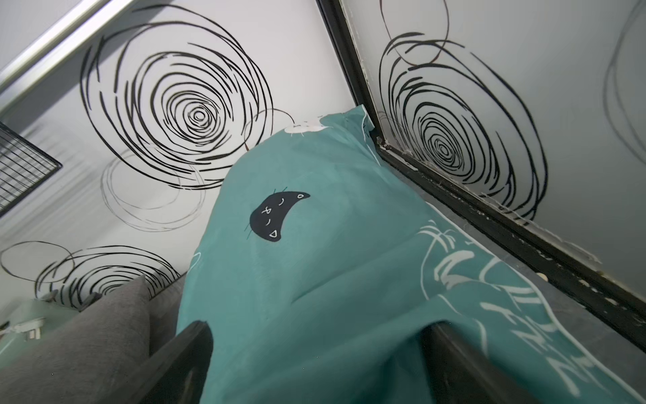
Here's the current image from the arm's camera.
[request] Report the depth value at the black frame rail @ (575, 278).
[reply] Approx. 25.1 cm
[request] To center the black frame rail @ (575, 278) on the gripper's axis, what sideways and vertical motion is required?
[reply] 28.6 cm right, then 9.6 cm down
